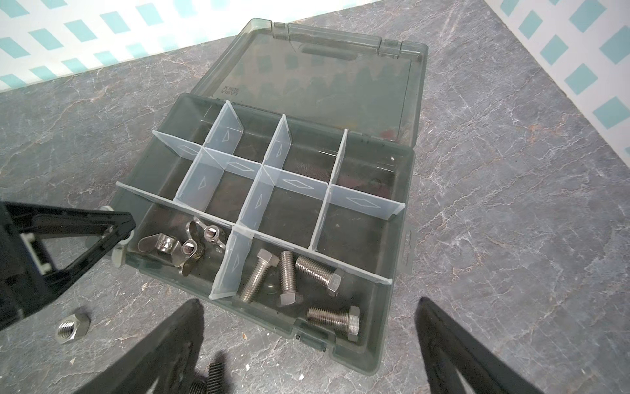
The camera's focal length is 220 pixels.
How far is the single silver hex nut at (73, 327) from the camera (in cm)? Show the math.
Actual size ≈ 2.5 cm
Endpoints: (65, 318), (81, 337)
Size in the image = √((81 - 65)² + (337 - 318)²) = 25 px
Depth = focal length · actual size / size in the image = 220 · 2.5 / 25 = 22.0 cm
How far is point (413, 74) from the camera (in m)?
0.328
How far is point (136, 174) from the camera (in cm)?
25.4
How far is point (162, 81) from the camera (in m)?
0.371
